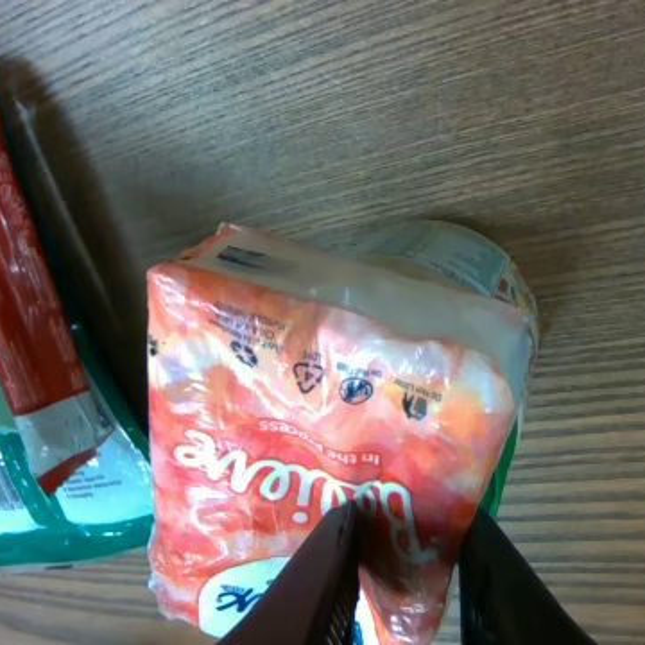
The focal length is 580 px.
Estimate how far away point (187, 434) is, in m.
0.091
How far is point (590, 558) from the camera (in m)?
0.209
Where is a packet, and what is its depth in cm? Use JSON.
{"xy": [335, 368], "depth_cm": 8.1}
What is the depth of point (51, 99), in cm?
20.2
